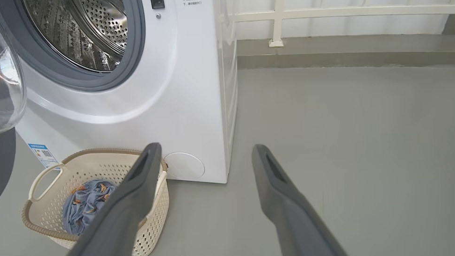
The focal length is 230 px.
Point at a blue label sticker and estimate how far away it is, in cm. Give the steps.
Location: (40, 150)
Opposite edges: (35, 144), (52, 165)
Size in the image = √((52 - 35)² + (165 - 144)²) = 27 px
Real size ≈ 8.1 cm
Depth = focal length · real size / size in the image = 230 · 8.1 / 27 = 69.0 cm
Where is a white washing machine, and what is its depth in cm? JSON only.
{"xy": [109, 79], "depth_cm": 47.7}
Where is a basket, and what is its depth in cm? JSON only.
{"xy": [94, 163], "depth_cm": 59.2}
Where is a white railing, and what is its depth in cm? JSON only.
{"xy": [452, 8], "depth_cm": 88.9}
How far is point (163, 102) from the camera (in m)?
0.458
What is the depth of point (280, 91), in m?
0.946
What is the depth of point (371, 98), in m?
0.834
